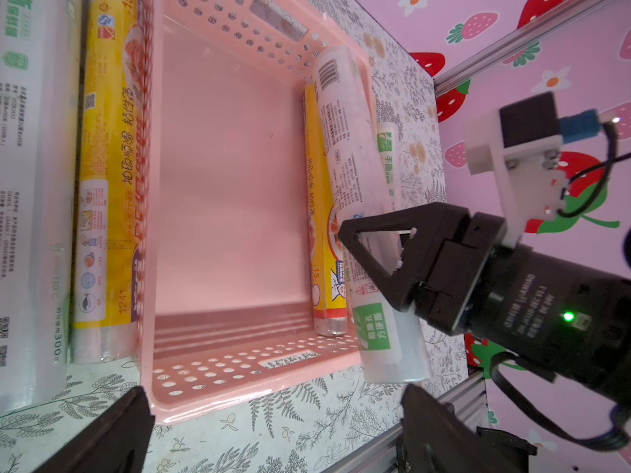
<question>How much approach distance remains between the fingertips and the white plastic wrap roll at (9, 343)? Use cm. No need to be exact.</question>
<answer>4 cm</answer>
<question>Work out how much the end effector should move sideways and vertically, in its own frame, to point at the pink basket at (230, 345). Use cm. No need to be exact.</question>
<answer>left: 5 cm / down: 12 cm</answer>
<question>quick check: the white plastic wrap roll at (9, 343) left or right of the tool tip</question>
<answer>left</answer>
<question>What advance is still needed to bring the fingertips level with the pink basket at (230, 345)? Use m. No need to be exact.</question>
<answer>0.13 m</answer>
